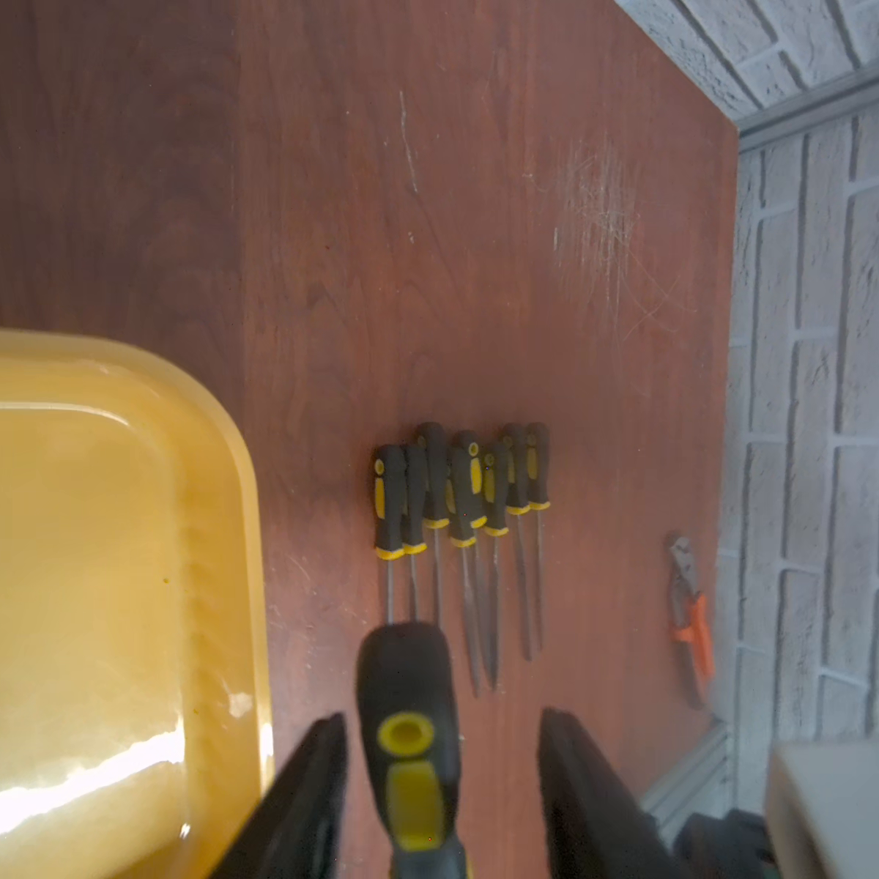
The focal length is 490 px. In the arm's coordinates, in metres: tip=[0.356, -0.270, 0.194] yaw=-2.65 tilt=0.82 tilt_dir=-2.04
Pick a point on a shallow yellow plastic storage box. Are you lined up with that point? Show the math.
Shallow yellow plastic storage box: at (84, 627)
Where the gripper would land, going straight down: (245, 588)
Gap right in the picture ~ -0.043 m
Gap up in the picture ~ -0.021 m
Picture right, in the arm's axes = (cos(yaw), sin(yaw)) = (cos(-2.65), sin(-2.65)) = (-0.882, -0.472)
Picture up, in the arm's axes = (-sin(yaw), cos(yaw)) = (0.472, -0.882)
Move = gap right * picture right + gap up * picture up = -0.043 * (-0.882, -0.472) + (-0.021) * (0.472, -0.882) = (0.028, 0.039) m
New position = tip + move = (0.356, -0.270) + (0.028, 0.039) = (0.384, -0.231) m
Length of the move = sqrt(0.028**2 + 0.039**2) = 0.048 m
Lined up (within 0.02 m)? 0.048 >= 0.02, so no
